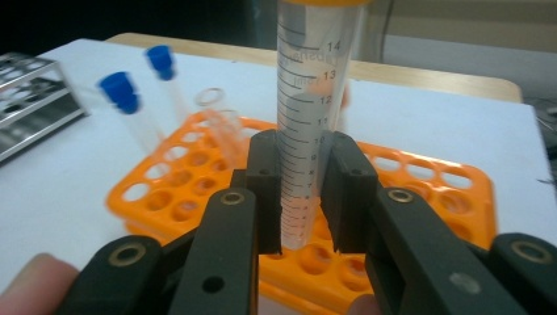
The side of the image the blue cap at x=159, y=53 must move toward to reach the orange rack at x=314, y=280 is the right.
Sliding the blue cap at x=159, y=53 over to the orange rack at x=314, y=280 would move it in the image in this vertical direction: down.
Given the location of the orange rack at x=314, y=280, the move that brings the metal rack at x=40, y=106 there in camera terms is 291 millimeters right, 121 millimeters down and 178 millimeters back.
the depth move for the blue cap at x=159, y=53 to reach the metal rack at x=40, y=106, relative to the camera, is farther
